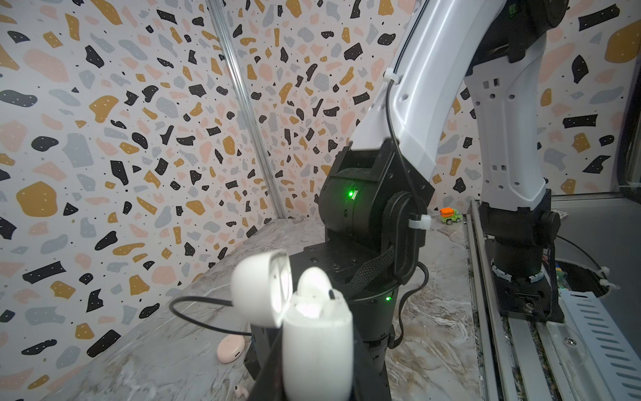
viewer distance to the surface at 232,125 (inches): 33.6
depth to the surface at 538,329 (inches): 12.2
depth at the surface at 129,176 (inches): 22.9
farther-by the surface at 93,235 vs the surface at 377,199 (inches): 14.4
